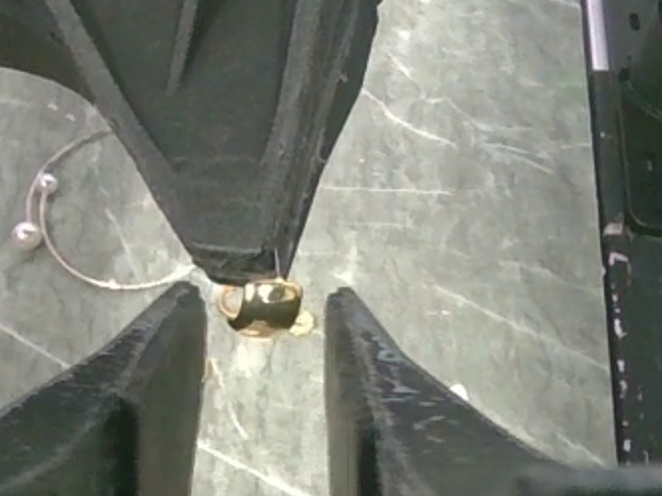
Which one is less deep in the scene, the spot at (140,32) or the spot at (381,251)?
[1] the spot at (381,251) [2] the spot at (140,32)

[2]

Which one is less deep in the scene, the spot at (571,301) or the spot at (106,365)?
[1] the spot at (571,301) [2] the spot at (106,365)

[2]

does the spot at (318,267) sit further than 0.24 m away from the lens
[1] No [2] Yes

[2]

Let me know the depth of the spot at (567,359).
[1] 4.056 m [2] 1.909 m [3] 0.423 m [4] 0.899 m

[3]

